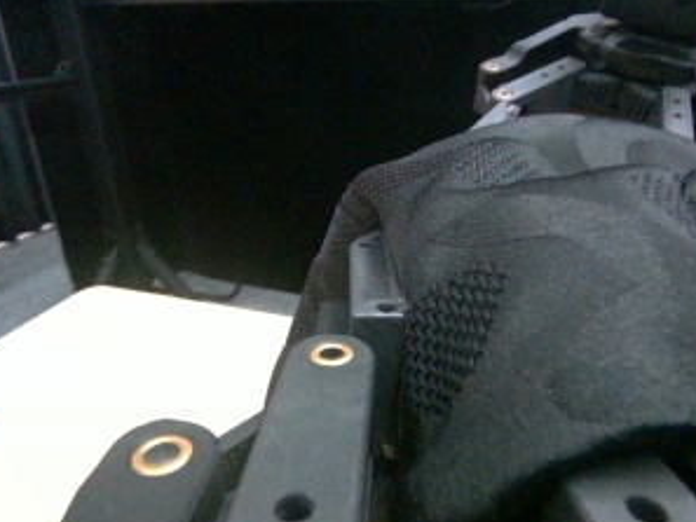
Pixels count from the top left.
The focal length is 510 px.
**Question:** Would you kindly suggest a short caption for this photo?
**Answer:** Dark patterned fabric beside gripper links

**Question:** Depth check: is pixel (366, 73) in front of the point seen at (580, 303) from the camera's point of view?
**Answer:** no

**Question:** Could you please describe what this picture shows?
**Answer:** A dark, camouflage-patterned fabric item with woven mesh patches sits close to the camera among dark gripper links with copper-coloured rings, with a bright white surface to the left and a dark background.

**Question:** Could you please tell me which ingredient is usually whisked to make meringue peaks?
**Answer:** Egg whites

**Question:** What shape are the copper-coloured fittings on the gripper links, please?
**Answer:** Round, like rings

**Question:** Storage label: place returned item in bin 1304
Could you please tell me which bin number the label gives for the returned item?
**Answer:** Bin 1304

